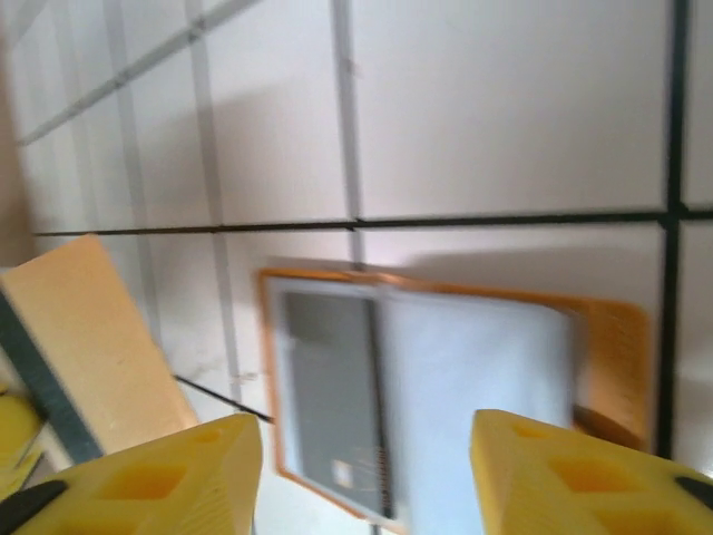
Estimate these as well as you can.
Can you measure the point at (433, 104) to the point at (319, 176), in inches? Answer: 2.3 in
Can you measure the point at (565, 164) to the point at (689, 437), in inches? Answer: 2.9 in
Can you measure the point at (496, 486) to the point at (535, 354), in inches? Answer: 1.8 in
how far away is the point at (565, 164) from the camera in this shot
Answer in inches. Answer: 4.5 in
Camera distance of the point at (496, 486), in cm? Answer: 7.8 cm
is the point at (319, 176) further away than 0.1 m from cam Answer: yes
